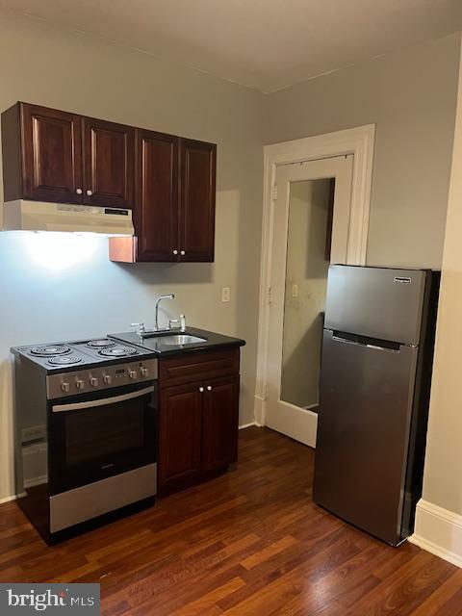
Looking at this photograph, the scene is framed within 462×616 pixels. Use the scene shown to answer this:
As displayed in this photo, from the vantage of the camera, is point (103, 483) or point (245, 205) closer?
point (103, 483)

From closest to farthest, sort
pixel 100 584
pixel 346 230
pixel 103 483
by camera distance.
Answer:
pixel 100 584 < pixel 103 483 < pixel 346 230

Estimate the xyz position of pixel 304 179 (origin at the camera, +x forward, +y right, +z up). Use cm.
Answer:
(362, 57, 99)

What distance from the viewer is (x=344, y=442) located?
8.82 feet

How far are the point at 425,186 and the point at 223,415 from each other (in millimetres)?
1921

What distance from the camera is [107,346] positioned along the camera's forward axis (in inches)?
112

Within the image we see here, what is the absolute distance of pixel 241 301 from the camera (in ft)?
12.9

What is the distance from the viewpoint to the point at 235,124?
3.69m

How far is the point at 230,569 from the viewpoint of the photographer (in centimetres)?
230

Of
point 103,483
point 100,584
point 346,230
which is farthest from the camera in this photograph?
point 346,230

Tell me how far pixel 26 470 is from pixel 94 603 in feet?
2.96

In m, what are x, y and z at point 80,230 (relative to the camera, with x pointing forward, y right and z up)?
(2.50, -0.80, 0.41)

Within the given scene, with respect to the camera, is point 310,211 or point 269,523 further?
point 310,211

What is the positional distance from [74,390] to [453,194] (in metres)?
2.14

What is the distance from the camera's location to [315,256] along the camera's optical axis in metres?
3.63

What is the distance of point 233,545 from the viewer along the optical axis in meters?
2.49

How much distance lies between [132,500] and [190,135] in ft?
8.13

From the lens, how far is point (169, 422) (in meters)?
2.83

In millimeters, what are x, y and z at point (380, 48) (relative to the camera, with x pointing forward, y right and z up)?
(2953, 938, 1626)

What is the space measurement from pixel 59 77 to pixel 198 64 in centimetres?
100

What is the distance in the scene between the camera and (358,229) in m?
3.23

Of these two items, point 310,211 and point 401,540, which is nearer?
point 401,540

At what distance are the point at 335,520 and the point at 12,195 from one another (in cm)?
256
